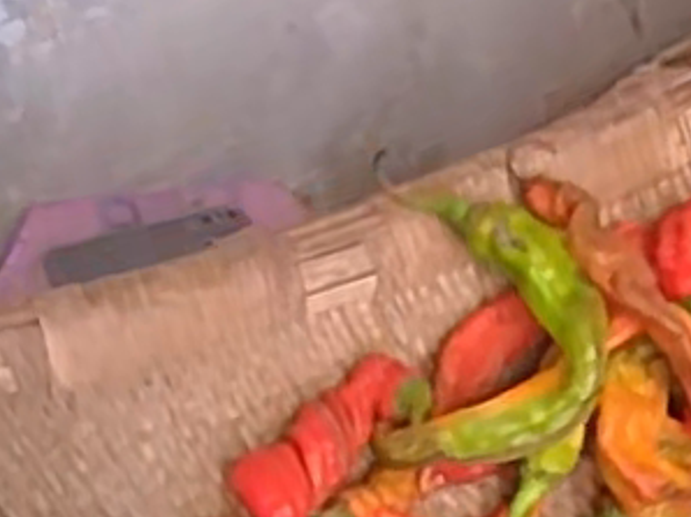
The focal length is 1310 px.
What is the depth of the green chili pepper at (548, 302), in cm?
53.0
